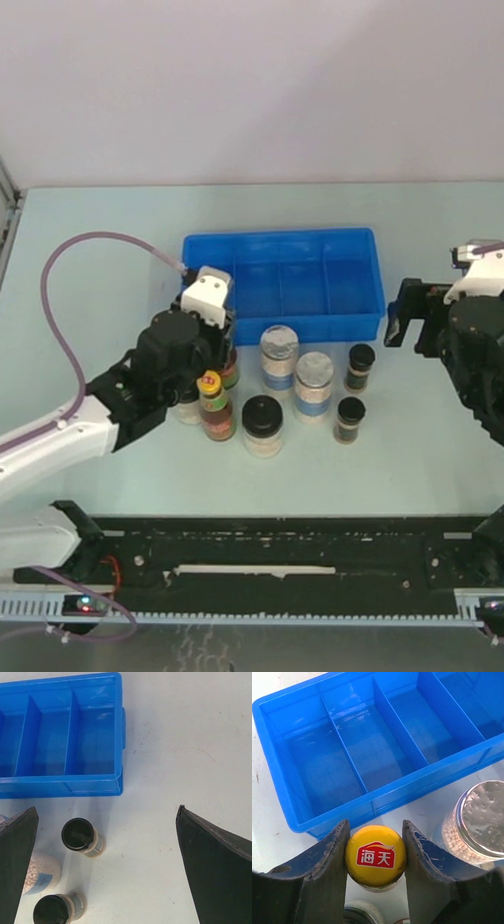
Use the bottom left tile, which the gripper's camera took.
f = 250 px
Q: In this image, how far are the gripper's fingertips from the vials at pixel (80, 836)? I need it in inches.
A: about 6.4 inches
